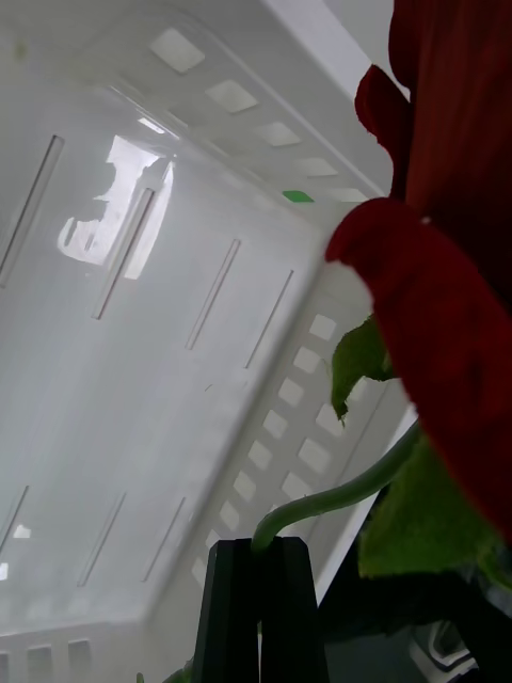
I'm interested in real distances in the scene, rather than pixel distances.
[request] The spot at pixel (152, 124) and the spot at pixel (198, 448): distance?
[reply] ~20.4 cm
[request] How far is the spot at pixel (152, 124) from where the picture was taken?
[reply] ~21.0 cm
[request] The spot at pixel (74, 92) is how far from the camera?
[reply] ~19.2 cm
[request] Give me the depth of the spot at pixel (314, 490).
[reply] ~25.7 cm
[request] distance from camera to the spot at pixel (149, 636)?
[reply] ~30.8 cm
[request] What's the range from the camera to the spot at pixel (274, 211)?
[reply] ~26.1 cm
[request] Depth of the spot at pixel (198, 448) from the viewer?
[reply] ~29.6 cm
